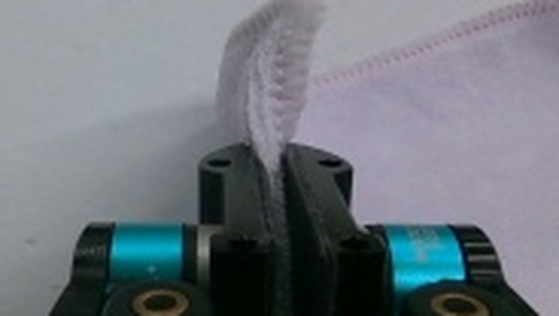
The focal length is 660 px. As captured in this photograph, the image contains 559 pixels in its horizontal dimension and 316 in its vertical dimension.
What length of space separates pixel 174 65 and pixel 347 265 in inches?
4.10

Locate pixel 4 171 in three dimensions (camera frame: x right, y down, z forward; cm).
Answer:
(-6.0, 0.3, 13.7)

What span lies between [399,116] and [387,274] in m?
0.099

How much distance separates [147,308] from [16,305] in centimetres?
6.3

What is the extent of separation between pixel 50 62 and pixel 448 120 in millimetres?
103

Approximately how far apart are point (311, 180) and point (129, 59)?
0.286 ft

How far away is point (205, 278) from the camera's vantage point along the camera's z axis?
81mm

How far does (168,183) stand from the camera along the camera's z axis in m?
0.148

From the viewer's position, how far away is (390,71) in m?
0.184

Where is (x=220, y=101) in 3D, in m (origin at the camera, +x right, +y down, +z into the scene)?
(-0.015, -0.013, 0.159)

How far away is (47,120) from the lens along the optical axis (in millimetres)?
148

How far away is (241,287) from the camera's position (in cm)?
7.9

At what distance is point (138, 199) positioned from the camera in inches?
5.64

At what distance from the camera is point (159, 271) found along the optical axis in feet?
0.265

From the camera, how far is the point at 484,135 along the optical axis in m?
0.179

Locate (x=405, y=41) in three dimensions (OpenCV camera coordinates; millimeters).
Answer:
(36, -34, 199)

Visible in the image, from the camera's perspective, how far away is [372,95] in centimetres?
17.8
